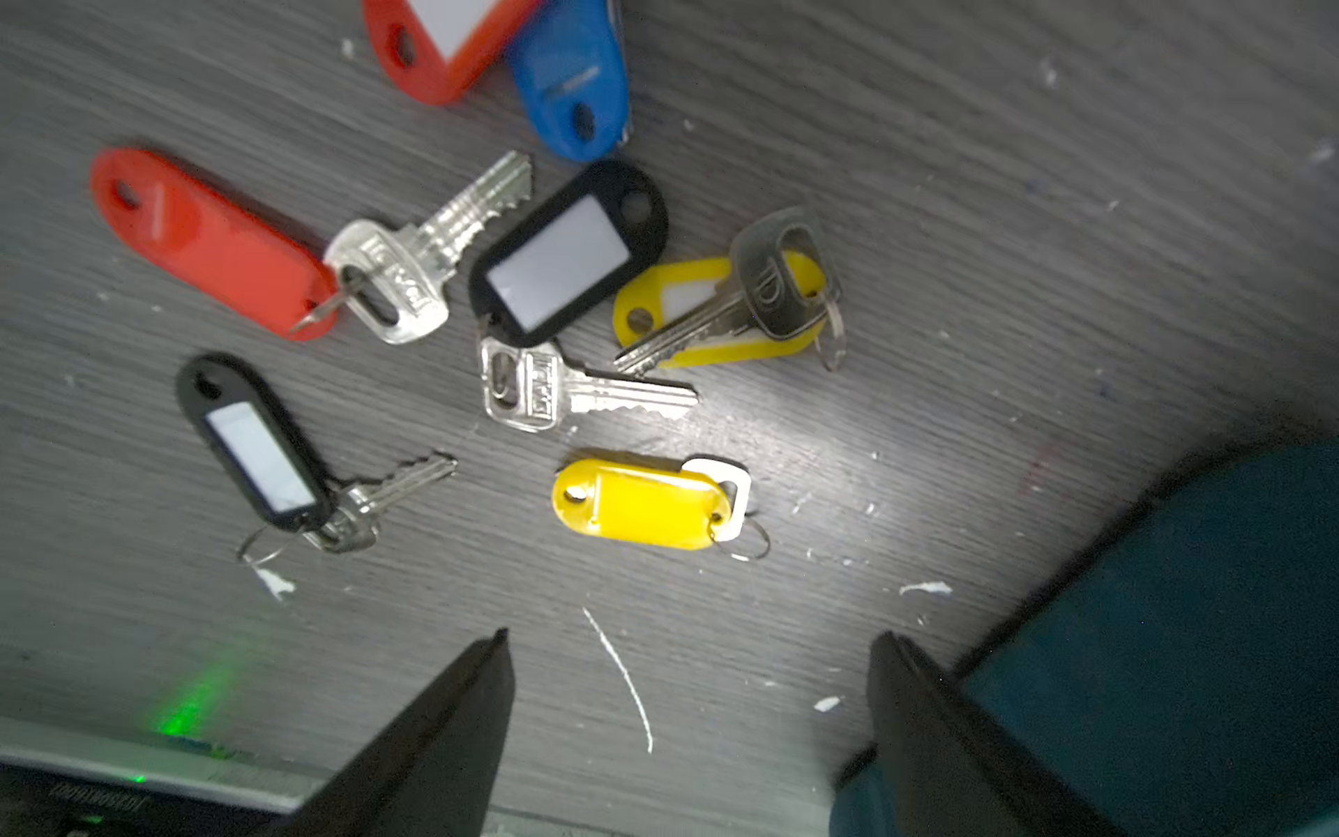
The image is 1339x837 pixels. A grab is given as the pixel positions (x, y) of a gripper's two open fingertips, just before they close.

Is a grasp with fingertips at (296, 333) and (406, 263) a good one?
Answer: Yes

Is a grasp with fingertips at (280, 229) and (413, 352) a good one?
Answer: Yes

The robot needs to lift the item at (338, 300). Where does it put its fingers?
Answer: [[298, 247], [395, 345]]

